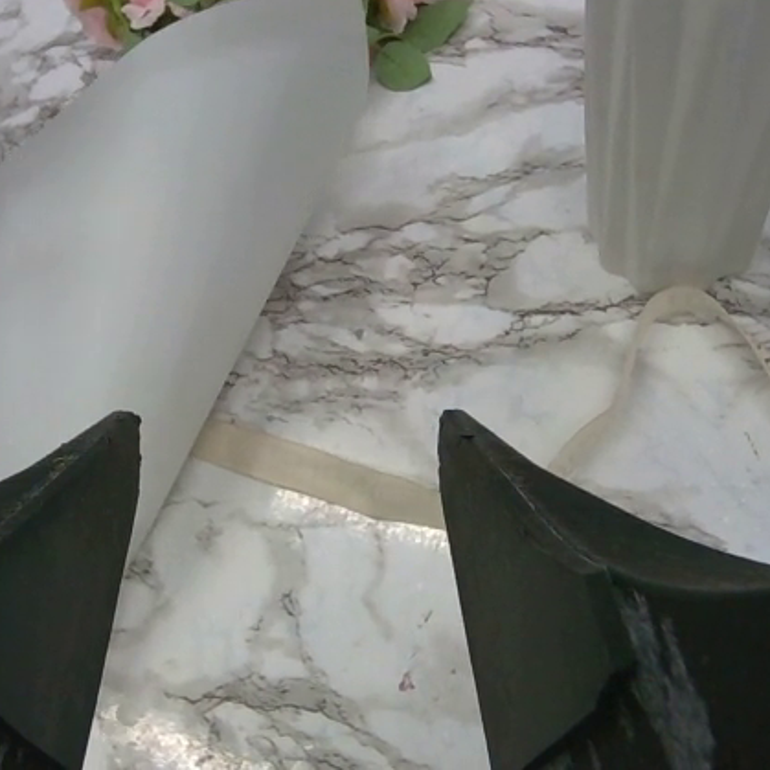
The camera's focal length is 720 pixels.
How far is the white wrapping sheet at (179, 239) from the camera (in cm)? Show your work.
Physical size: about 14.8 cm
Endpoints: (15, 153), (270, 287)
Apparent size = sqrt((270 - 15)^2 + (287 - 153)^2) = 288 px
Distance = focal length * physical size / apparent size = 720 * 14.8 / 288 = 37.0 cm
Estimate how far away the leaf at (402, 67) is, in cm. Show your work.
Physical size: about 3.5 cm
Endpoints: (402, 41), (402, 90)
Apparent size = 90 - 41 = 49 px
Distance = focal length * physical size / apparent size = 720 * 3.5 / 49 = 51.4 cm
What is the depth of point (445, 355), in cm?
39.4
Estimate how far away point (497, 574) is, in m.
0.100
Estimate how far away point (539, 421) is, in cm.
36.2
